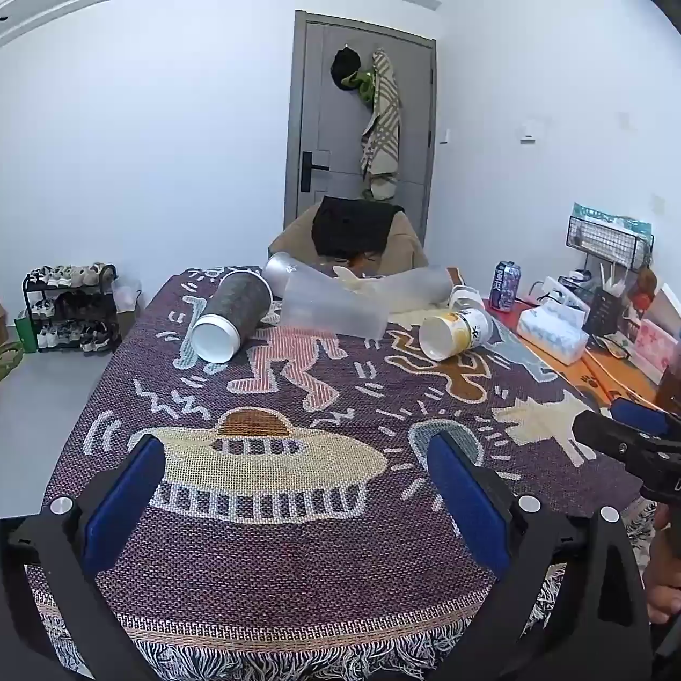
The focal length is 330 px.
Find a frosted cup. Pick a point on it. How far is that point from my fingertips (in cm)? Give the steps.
Where the fingertips would meet: pixel (294, 430), depth ≈ 13.1 cm
Frosted cup: pixel (316, 304), depth ≈ 48.5 cm
Ahead = object depth − fingertip depth = 48.5 − 13.1 = 35.4 cm
Right of the fingertips ≈ 3.3 cm
Down from the fingertips ≈ -9.5 cm
Straight-line distance = √(ahead² + right² + down²) = √(35.4² + 3.3² + (-9.5)²) = 36.8 cm
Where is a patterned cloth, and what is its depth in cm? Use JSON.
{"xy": [295, 543], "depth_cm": 21.0}
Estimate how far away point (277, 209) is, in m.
1.800
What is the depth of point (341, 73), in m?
1.395
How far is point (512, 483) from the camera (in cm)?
25.0
